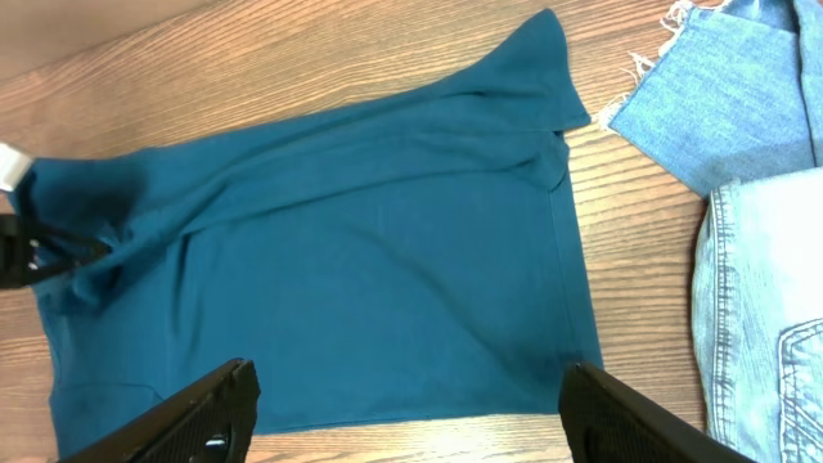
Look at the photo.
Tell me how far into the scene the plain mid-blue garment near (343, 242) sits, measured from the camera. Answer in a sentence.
The plain mid-blue garment near (343, 242) lies at roughly 446 mm from the camera.
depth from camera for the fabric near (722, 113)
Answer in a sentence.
Seen from the camera, the fabric near (722, 113) lies at a depth of 348 mm.
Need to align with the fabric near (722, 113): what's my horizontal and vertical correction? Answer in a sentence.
Pointing the fingers straight at the fabric near (722, 113) calls for a shift of 263 mm to the right and 15 mm up.
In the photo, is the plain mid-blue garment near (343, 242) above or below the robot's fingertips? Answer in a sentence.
In the photo, the plain mid-blue garment near (343, 242) is above the robot's fingertips.
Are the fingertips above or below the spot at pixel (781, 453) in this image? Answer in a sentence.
The fingertips appear above the spot at pixel (781, 453) in the image.
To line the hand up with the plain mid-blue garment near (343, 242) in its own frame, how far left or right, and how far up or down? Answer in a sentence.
To line the gripper up with the plain mid-blue garment near (343, 242) in its own frame, it should move 70 mm to the left and 127 mm down.
